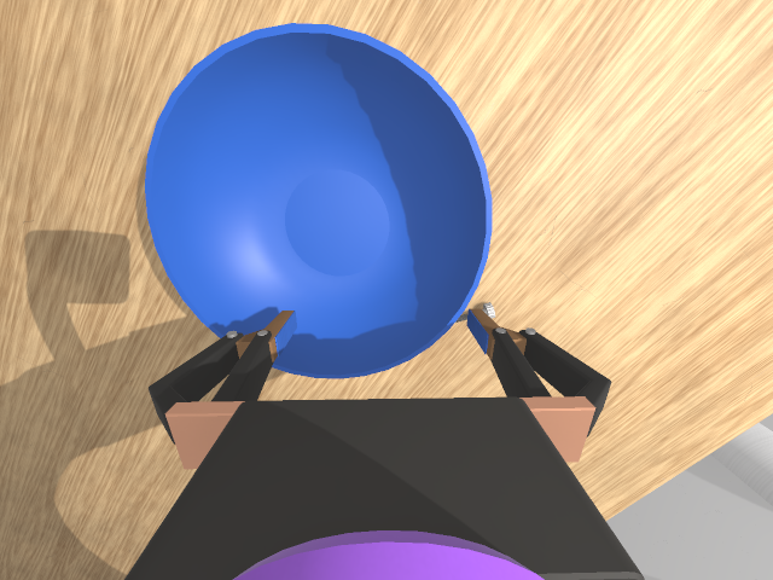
[request] Approach-axis distance from fingertips to the bowl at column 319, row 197, please. I need it in centimeters. Leave out the unit.
[reply] 3.8
[request] Approach-axis distance from fingertips to the bolt, please. I need it in centimeters. Leave out the unit.
[reply] 3.2
[request] Approach-axis distance from fingertips to point column 629, row 273, please. I need it in centimeters. Leave out the unit.
[reply] 3.7
[request] Approach-axis distance from fingertips to point column 753, row 83, please. I need it in centimeters. Leave out the unit.
[reply] 3.4
[request] Approach-axis distance from fingertips to point column 754, row 309, please. I need it in centimeters. Leave out the unit.
[reply] 3.4
[request] The gripper should point straight at the bowl. How far must it move in each in-plane direction? I need it in centimeters.
[reply] 4.1 to the left, 7.0 up
